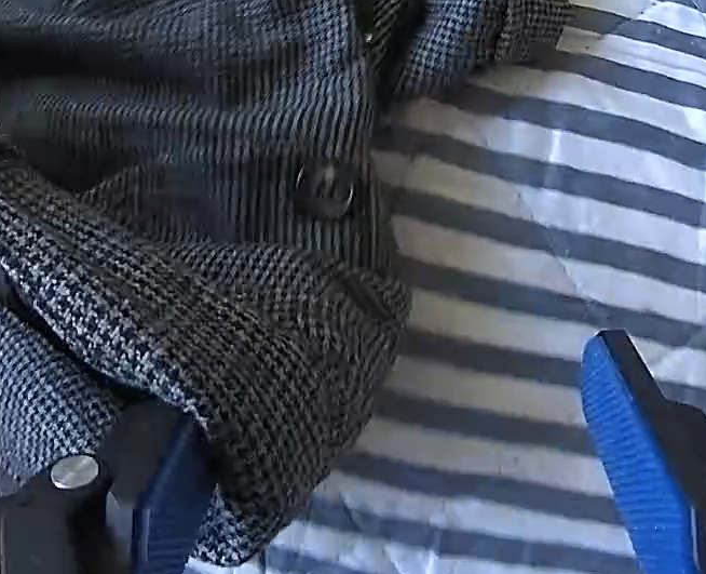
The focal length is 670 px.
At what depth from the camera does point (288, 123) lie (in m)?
0.168

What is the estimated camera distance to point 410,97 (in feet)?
0.615

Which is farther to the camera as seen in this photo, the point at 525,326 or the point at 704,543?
the point at 525,326

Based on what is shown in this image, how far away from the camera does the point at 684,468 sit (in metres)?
0.070

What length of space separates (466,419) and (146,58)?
135mm

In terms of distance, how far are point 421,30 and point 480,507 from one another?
0.449 feet

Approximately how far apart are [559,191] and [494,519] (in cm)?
9.8

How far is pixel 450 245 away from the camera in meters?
0.191

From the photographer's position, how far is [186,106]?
0.173 metres

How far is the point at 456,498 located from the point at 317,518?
0.040 m

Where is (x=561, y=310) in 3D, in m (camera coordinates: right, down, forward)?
(0.060, 0.008, 0.187)

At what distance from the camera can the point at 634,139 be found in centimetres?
18.7

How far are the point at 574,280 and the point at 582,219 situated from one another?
0.059 feet

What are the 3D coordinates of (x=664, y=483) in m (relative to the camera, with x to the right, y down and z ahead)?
(0.035, 0.024, 0.069)

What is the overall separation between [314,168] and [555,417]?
97mm

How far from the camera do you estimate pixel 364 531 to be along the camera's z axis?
7.35 inches

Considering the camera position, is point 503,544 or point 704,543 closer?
point 704,543

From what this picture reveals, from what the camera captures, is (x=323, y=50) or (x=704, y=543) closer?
(x=704, y=543)

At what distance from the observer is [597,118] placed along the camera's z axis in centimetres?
18.9

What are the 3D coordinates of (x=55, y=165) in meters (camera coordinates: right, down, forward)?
(-0.088, -0.032, 0.181)

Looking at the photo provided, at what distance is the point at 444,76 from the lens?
179mm
